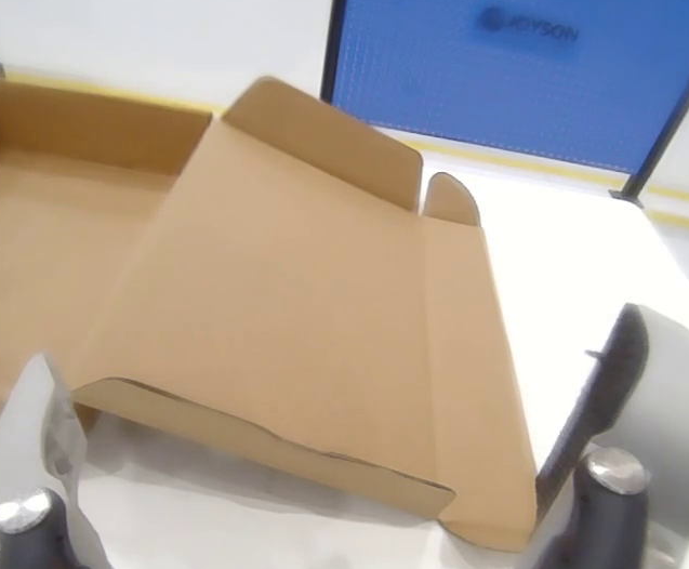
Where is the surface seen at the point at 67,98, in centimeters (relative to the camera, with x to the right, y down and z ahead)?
(-25.0, -16.5, 47.1)

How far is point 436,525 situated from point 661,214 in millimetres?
2695

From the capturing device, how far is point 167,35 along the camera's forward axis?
7.408 ft

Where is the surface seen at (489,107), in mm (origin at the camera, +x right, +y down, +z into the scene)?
(628, -772, 2377)

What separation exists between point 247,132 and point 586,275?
33.7cm

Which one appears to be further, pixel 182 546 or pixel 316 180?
pixel 316 180

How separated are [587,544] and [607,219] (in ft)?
1.908

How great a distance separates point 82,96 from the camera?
0.470 m

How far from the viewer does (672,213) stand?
254.1 cm

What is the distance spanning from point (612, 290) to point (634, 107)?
225.7cm

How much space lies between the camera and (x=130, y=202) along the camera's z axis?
0.459 m

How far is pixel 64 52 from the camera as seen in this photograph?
232.5cm

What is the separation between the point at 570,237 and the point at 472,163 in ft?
6.790

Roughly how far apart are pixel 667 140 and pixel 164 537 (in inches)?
109.10

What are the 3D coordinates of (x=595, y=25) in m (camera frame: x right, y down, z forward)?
(0.987, -1.023, 2.136)

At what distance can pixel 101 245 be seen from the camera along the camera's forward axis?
1.347ft

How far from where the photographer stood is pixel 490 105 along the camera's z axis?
93.33 inches

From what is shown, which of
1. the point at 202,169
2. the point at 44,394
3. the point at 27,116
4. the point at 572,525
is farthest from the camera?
the point at 27,116

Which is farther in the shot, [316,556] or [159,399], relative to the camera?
[316,556]

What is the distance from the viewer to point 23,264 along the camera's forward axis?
38.2 cm

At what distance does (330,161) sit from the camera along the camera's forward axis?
478 millimetres

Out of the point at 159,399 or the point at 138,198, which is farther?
the point at 138,198

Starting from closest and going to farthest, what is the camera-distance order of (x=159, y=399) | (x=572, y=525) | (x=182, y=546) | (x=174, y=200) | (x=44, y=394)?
(x=572, y=525) → (x=44, y=394) → (x=159, y=399) → (x=182, y=546) → (x=174, y=200)
